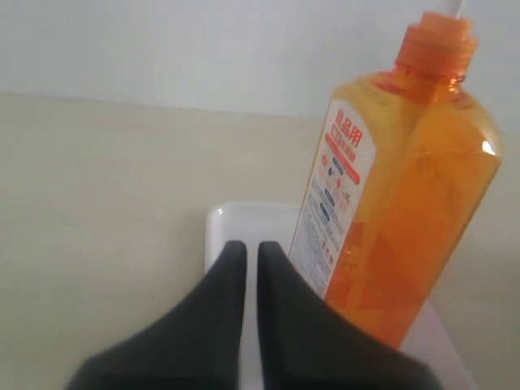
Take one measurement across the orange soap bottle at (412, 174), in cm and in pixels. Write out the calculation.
Real size ≈ 9.4 cm
Edges: (323, 125), (476, 209)
Size in pixels = √((476 − 323)² + (209 − 125)²) = 175 px
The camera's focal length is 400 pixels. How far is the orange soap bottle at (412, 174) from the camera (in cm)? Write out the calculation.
Depth = focal length × real size / size in pixels = 400 × 9.4 / 175 = 21.5 cm
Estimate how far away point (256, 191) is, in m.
0.49
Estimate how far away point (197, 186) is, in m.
0.49
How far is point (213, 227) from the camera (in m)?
0.42
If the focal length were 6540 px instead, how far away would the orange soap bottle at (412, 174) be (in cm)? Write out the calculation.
Depth = focal length × real size / size in pixels = 6540 × 9.4 / 175 = 351.3 cm
